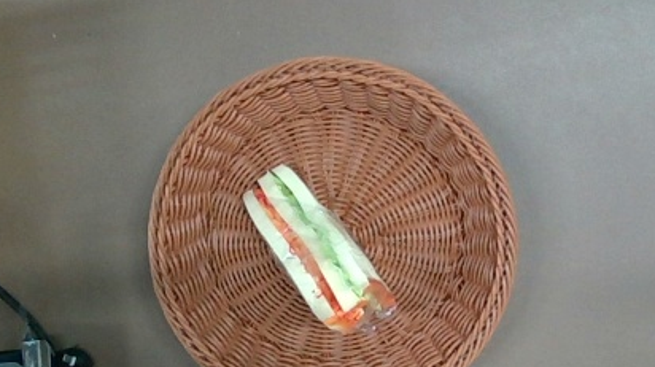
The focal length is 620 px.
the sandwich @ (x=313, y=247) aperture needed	5.2 centimetres
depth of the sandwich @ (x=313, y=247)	44.9 centimetres
